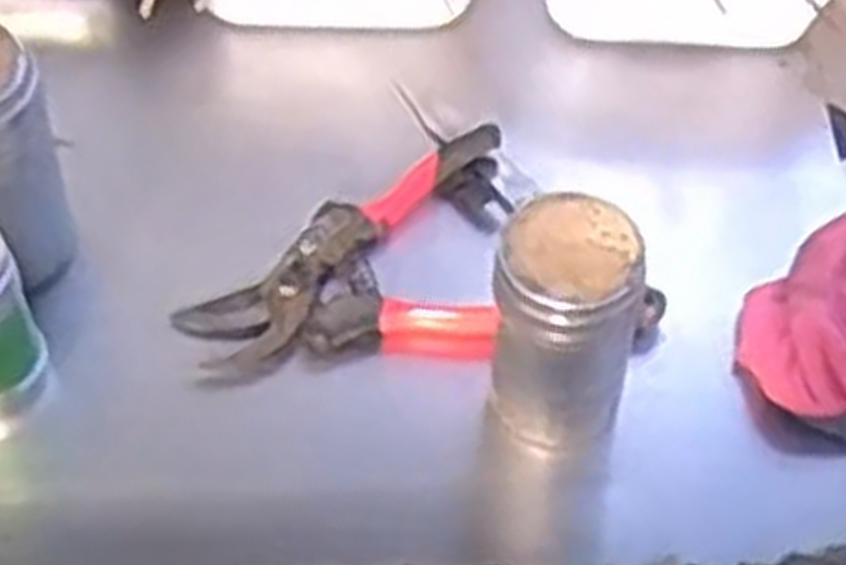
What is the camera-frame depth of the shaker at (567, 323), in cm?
68.0
